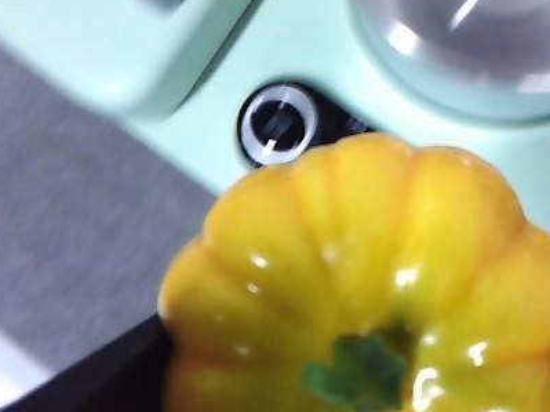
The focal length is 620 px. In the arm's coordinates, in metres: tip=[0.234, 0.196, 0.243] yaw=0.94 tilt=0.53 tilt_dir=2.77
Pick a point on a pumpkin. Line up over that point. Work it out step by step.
Pumpkin: pixel (371, 325)
Where the gripper would land: (373, 327)
Offset right in the image ≈ 0.003 m
Offset up in the image ≈ 0.003 m
Image right, in the arm's axes = (cos(yaw), sin(yaw)) = (cos(0.94), sin(0.94)) = (0.590, 0.808)
Image up, in the arm's axes = (-sin(yaw), cos(yaw)) = (-0.808, 0.590)
Move = offset right · image right + offset up · image up = 0.003 · (0.590, 0.808) + 0.003 · (-0.808, 0.590) = (-0.001, 0.004) m
New position = tip + move = (0.234, 0.196) + (-0.001, 0.004) = (0.233, 0.200) m
Length of the move = √((-0.001)² + 0.004²) = 0.004 m
Lined up already (within 0.02 m)? 0.004 < 0.02, so yes
